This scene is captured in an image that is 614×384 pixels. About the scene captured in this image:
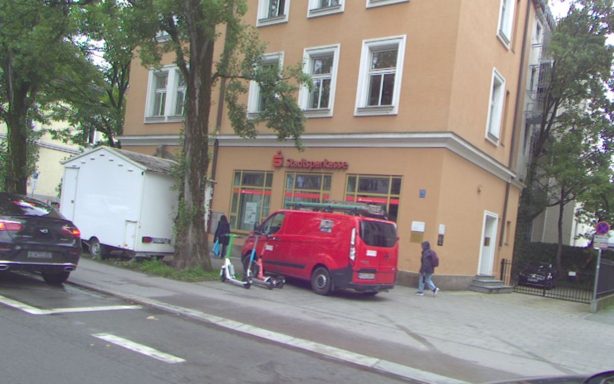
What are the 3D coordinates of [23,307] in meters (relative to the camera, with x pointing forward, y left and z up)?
(7.55, 4.15, -1.64)

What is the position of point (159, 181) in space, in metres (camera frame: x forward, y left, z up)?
(14.00, 3.98, 0.26)

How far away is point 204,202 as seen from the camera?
1357 cm

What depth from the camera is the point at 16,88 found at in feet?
64.5

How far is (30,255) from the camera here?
8.93 meters

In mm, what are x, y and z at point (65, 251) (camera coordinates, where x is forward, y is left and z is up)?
(9429, 4396, -1068)

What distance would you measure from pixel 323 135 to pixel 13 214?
37.9 feet

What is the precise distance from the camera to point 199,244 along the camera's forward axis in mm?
13440

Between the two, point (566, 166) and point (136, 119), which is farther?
point (566, 166)

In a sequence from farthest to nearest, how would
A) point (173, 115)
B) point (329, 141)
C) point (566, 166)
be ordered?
point (566, 166), point (173, 115), point (329, 141)

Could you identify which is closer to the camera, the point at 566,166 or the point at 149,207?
the point at 149,207

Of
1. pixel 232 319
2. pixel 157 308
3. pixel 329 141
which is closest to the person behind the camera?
pixel 232 319

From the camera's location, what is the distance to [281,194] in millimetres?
19860

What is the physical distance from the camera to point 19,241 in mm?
8841

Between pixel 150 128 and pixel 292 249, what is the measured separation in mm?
14886

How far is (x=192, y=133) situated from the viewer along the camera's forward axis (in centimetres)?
1349

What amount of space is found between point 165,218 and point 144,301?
5.46 m

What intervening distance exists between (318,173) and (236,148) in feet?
14.8

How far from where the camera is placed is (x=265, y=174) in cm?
2049

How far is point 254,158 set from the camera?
827 inches

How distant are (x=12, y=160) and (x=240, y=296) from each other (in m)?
13.5

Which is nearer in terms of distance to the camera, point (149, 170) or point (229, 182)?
point (149, 170)

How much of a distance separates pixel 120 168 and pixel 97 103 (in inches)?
632
